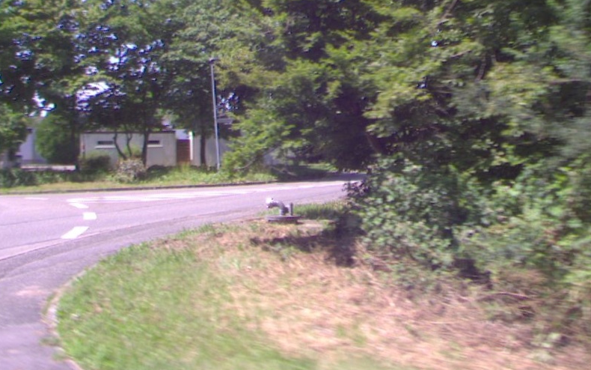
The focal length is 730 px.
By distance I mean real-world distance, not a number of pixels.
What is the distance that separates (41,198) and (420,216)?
14837mm

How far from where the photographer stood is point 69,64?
30905 mm

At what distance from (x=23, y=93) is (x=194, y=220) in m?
25.3

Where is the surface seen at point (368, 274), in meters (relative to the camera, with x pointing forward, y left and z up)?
(9.10, -0.90, -1.06)

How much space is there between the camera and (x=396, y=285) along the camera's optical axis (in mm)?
8902

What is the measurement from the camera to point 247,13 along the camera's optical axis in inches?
438

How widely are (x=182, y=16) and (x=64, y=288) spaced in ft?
95.4

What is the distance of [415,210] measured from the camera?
391 inches

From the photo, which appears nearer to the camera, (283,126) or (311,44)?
(283,126)

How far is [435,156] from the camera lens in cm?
1062

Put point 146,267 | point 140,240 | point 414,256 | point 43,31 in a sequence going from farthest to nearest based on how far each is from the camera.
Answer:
point 43,31
point 140,240
point 414,256
point 146,267

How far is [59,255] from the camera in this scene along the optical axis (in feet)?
32.0

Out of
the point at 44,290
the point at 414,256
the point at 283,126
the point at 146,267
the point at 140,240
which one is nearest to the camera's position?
the point at 44,290

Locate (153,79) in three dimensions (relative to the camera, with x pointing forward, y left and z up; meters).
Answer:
(33.80, 6.50, 4.64)

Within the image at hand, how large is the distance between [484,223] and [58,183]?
22.3m

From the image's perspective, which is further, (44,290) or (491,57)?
(491,57)

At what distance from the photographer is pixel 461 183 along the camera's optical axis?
9243 millimetres

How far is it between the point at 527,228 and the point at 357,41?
14.3ft

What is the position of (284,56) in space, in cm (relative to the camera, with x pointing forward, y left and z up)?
(1169, 18, 198)

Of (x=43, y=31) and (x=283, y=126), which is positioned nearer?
(x=283, y=126)

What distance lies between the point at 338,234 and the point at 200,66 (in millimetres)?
24172

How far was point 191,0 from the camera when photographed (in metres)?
35.2

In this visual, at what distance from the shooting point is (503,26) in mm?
9497
